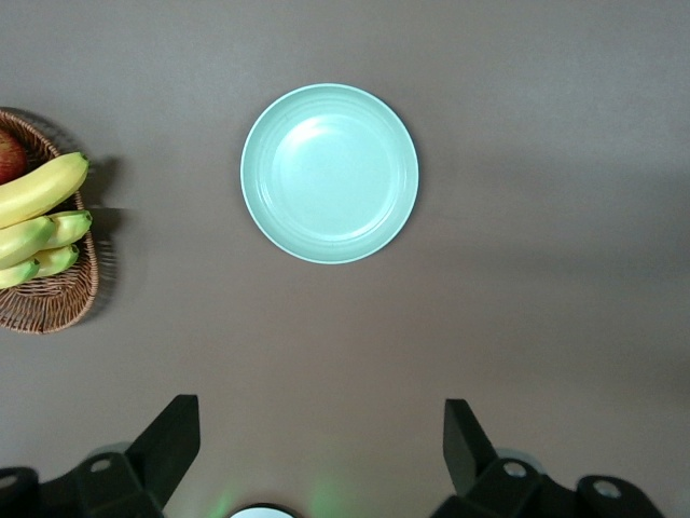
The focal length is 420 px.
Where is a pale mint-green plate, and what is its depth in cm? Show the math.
Pixel: (329, 175)
Edge pixels: (329, 84), (329, 262)
Apparent size = 262 - 84 = 178 px
Real size: about 19.7 cm
Distance = focal length * real size / apparent size = 420 * 19.7 / 178 = 46.5 cm
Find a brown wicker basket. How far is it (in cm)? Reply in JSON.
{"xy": [46, 304], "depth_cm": 54.9}
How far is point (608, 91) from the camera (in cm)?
44.7
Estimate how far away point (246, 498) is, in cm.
65.9
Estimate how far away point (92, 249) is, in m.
0.498
